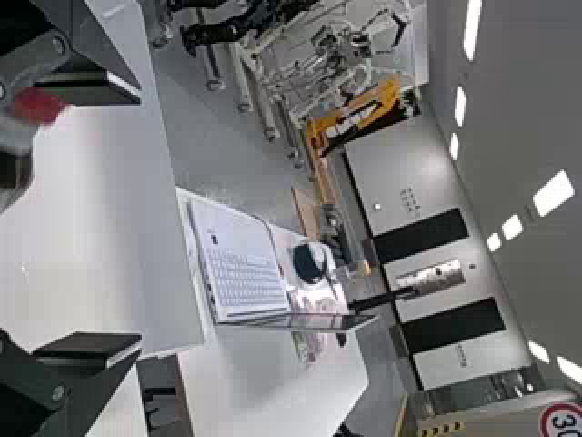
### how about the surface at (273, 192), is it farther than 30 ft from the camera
no

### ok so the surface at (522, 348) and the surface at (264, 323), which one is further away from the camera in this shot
the surface at (522, 348)

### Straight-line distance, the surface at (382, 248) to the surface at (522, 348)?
12.7 ft

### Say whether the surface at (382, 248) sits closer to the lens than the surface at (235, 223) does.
no

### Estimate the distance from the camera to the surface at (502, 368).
28.3 ft

